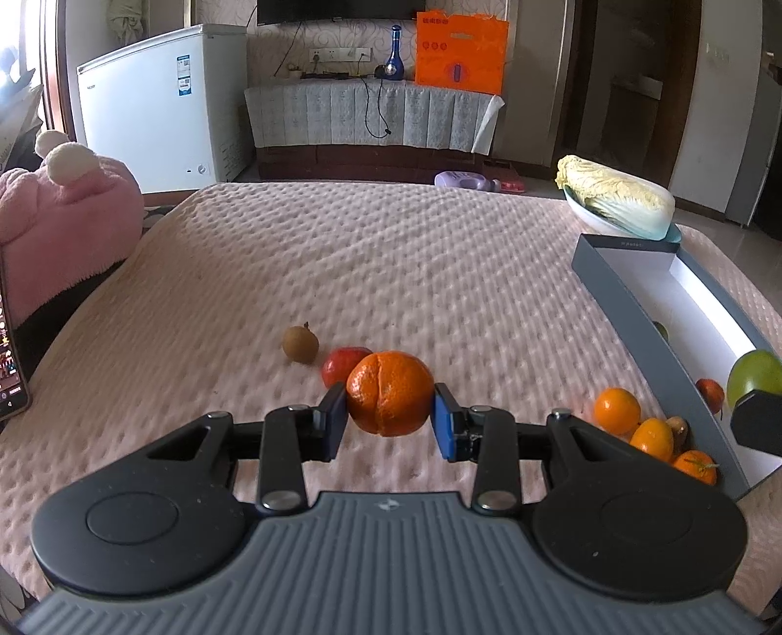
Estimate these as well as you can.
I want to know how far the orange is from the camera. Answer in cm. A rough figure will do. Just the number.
13
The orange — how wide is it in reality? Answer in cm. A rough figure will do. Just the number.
3
